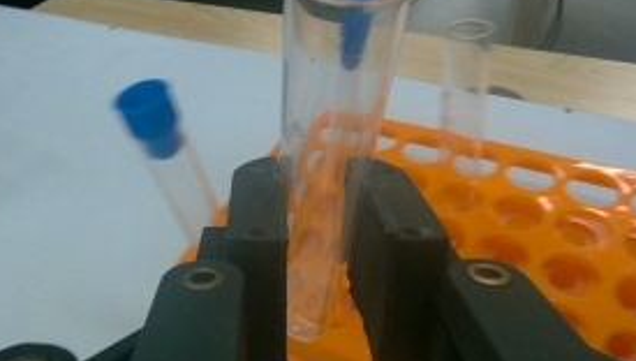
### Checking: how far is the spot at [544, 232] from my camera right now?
~18.9 centimetres

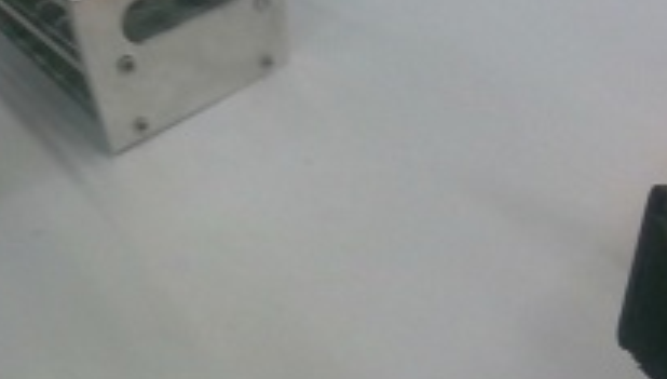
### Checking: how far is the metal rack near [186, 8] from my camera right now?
~29.5 centimetres

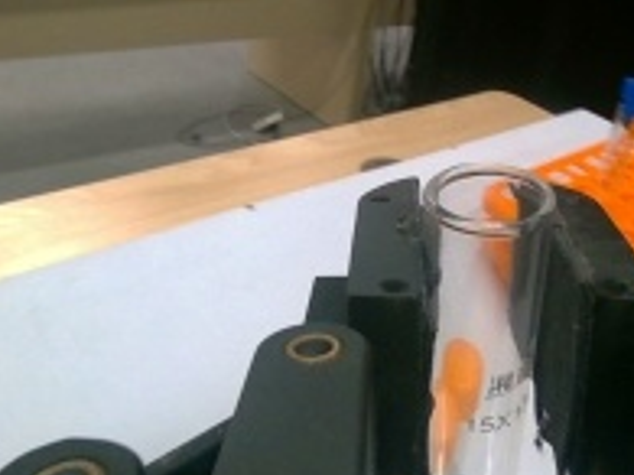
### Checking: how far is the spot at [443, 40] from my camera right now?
~154.0 centimetres

